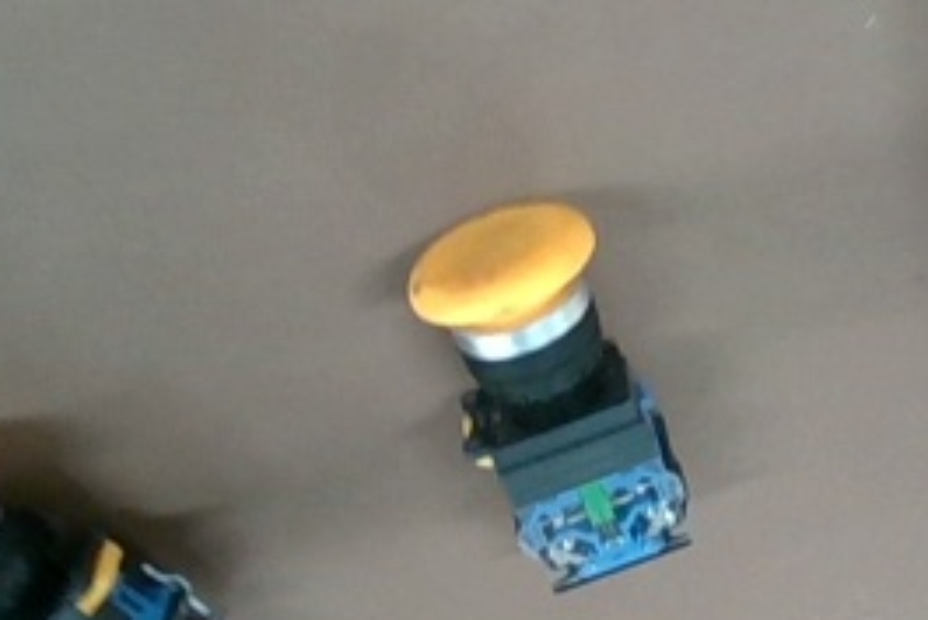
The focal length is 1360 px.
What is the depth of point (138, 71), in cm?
26.5
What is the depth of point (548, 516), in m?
0.285
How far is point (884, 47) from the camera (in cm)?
28.3
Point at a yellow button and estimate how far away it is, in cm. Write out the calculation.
Position in the image: (509, 260)
Opposite edges: (418, 311), (590, 225)
Apparent span = √((590 − 418)² + (311 − 225)²) = 192 px
Actual span ≈ 3.8 cm
Distance = focal length × actual span ÷ apparent span = 1360 × 3.8 ÷ 192 = 26.9 cm
